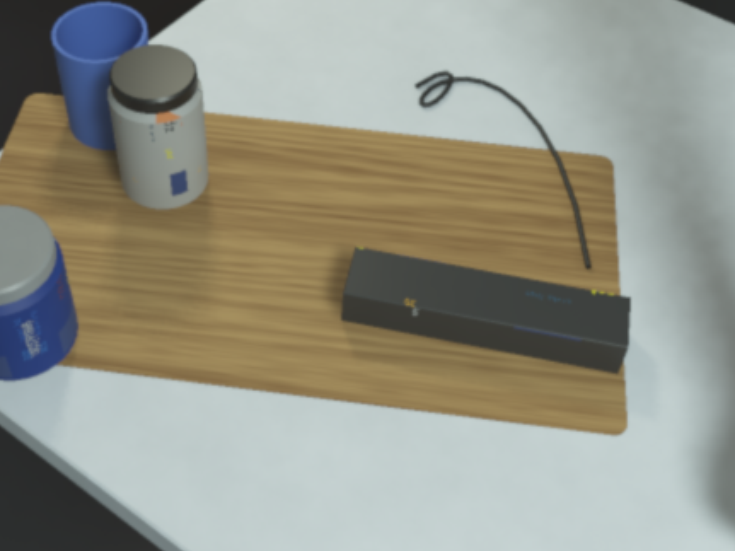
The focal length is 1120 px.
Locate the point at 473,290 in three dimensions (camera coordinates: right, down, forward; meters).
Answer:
(0.076, 0.011, 0.812)

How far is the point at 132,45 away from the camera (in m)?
0.924

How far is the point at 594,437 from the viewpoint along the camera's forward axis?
2.567ft

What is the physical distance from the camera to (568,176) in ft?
3.077

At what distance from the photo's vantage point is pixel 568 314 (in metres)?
0.804

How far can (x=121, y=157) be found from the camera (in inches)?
33.65

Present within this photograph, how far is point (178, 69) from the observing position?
0.819 meters

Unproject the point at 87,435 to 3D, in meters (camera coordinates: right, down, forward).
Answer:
(-0.190, 0.109, 0.758)

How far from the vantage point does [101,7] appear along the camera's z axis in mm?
899

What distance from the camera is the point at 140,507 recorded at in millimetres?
728

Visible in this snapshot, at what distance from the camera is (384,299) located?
0.803 m

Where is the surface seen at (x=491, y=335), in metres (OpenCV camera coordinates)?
(0.089, 0.042, 0.808)
